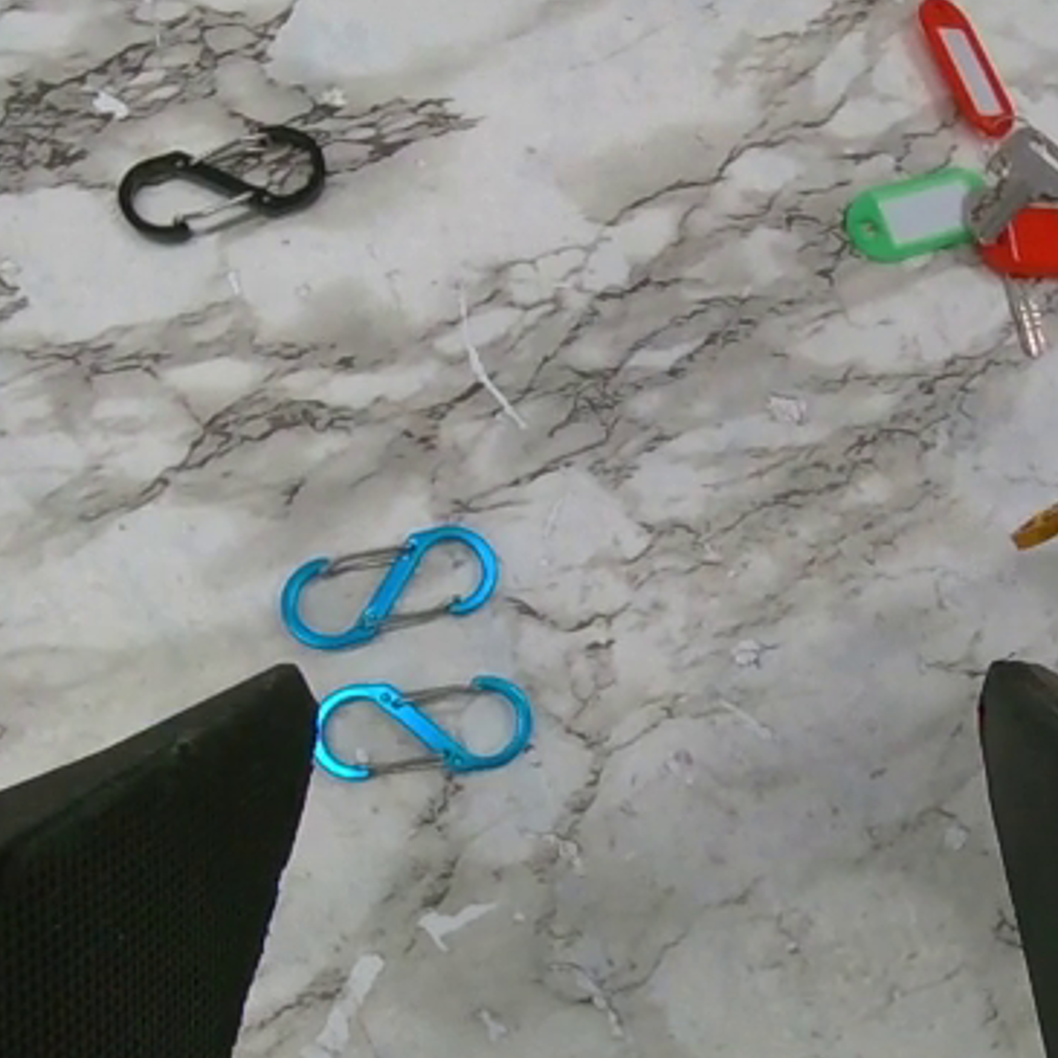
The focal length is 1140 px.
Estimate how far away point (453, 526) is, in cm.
28.3
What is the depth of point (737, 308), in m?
0.316
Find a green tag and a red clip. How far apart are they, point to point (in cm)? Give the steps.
Green tag: at (902, 221), depth ≈ 33.0 cm
Red clip: at (986, 105), depth ≈ 34.4 cm
Gap in the image plane ≈ 4.9 cm
Depth gap = 34.4 - 33.0 = 1.4 cm
Distance = √(gap in the image plane² + depth gap²) = √(4.9² + 1.4²) = 5.1 cm
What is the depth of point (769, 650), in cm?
29.8
